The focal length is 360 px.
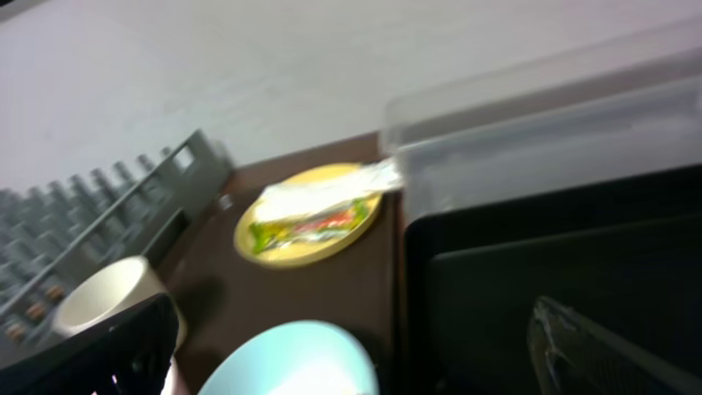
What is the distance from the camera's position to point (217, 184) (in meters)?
0.618

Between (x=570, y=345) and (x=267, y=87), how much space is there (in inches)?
22.88

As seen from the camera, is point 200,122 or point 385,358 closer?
point 385,358

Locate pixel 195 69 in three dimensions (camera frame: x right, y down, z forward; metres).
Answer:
(-0.251, -0.208, 0.584)

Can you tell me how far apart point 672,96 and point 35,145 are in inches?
38.44

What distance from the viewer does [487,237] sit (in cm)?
31.0

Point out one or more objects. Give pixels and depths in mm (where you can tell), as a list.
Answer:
- cup [104,296]: 314 mm
- wrapper [314,219]: 424 mm
- clear tub [548,143]
- black tray [527,273]: 279 mm
- blue bowl [296,358]: 258 mm

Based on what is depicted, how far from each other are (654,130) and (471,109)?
0.546 feet

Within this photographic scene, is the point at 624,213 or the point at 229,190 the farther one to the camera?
the point at 229,190

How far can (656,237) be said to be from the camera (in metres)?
0.267

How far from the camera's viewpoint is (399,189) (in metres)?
0.394

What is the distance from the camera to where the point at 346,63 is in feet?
1.810

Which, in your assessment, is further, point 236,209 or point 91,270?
point 236,209

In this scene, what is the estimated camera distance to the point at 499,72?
412 millimetres

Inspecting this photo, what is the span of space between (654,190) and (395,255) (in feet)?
0.693

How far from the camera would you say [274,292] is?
0.354 metres

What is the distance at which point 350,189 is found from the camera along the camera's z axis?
0.430m

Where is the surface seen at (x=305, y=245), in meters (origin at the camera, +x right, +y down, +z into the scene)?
(-0.047, 0.056, 0.401)
